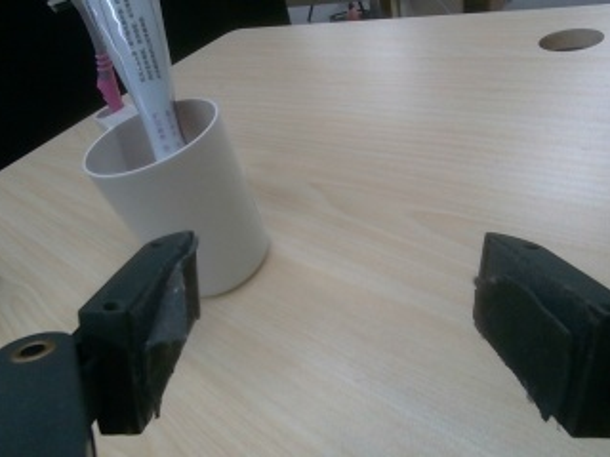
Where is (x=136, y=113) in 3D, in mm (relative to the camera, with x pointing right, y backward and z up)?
(-101, -245, 69)

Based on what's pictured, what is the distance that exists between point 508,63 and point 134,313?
0.406 m

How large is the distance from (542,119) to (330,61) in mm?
260

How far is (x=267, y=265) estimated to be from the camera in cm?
26.3

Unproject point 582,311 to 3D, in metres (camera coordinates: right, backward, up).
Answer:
(0.044, -0.067, -0.013)

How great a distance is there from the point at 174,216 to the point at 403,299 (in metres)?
0.126

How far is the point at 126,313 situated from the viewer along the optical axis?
6.5 cm

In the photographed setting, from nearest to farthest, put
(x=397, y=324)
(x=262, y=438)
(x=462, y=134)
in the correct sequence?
1. (x=262, y=438)
2. (x=397, y=324)
3. (x=462, y=134)

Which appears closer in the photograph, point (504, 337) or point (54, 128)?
point (504, 337)

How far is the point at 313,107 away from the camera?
16.17 inches

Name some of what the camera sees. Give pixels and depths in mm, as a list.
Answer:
- cup (182, 191): 202 mm

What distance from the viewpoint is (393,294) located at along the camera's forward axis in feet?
0.727

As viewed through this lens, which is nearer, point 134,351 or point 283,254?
point 134,351

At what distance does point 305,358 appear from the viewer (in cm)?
20.7

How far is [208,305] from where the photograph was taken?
0.250 meters

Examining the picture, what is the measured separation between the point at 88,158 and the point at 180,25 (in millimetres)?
706

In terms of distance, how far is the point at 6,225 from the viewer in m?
0.398

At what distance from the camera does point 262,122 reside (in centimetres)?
41.5
